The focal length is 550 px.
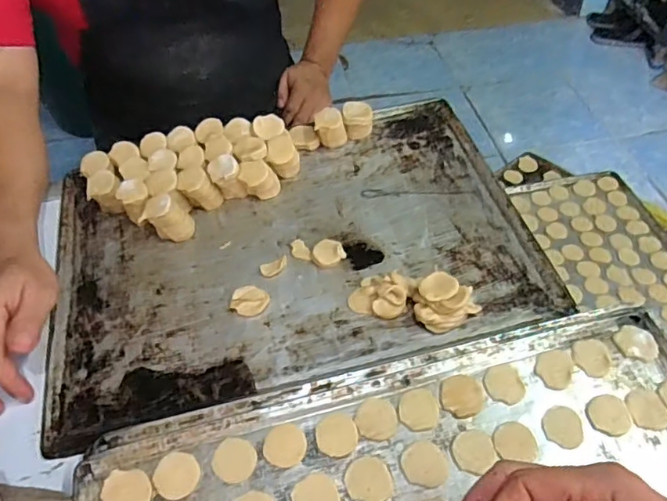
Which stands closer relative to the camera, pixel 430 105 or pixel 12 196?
pixel 12 196

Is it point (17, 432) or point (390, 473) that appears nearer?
point (390, 473)

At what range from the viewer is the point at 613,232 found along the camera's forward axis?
2.727ft

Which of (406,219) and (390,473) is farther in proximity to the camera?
(406,219)

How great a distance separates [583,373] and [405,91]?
1.80 meters

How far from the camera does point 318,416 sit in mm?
407

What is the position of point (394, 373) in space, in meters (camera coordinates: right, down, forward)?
(0.047, 0.096, 0.427)

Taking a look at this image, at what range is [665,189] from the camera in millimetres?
1747

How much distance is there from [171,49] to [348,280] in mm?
452

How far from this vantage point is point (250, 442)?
15.62 inches

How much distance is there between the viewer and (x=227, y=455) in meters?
0.39

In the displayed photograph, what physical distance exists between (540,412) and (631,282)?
45.3 cm

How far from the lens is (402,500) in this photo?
374 millimetres

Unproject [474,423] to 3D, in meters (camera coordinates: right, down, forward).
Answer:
(0.104, 0.128, 0.404)

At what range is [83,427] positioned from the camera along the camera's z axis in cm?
43.0

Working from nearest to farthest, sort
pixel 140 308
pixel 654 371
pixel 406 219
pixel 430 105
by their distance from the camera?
pixel 654 371 → pixel 140 308 → pixel 406 219 → pixel 430 105

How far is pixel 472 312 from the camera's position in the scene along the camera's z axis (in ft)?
1.56

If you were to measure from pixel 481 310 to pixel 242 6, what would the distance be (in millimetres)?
515

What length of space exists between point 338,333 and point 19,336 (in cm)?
25.5

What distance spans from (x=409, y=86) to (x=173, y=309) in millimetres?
1802

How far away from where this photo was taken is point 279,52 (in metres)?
0.89

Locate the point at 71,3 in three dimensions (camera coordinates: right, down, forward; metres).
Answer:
(-0.330, -0.312, 0.688)

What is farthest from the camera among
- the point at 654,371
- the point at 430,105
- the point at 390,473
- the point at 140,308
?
the point at 430,105
